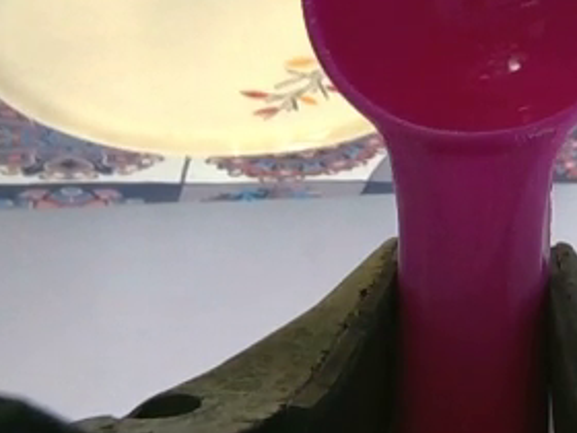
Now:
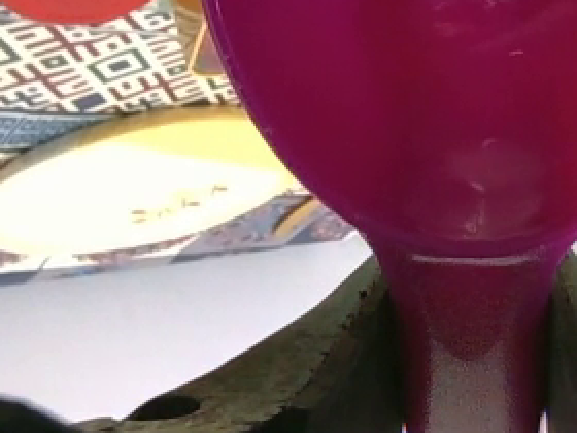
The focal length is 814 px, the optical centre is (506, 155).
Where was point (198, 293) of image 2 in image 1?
hidden
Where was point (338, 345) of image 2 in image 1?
on the gripper
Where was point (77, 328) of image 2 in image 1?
[241, 266]
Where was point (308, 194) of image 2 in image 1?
hidden
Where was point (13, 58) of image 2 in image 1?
out of view
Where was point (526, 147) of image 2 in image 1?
moved
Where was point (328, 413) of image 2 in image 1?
on the gripper
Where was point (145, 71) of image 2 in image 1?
out of view
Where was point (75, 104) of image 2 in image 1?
out of view
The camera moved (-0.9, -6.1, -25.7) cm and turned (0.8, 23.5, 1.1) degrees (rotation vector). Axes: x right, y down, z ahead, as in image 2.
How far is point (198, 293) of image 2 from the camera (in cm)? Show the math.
Match in image 1: hidden, so can't triangulate
Depth by eye ≈ 75.6 cm
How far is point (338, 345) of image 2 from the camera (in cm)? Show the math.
Match in image 1: it moves with the camera, so can't triangulate
Depth by eye ≈ 9.4 cm
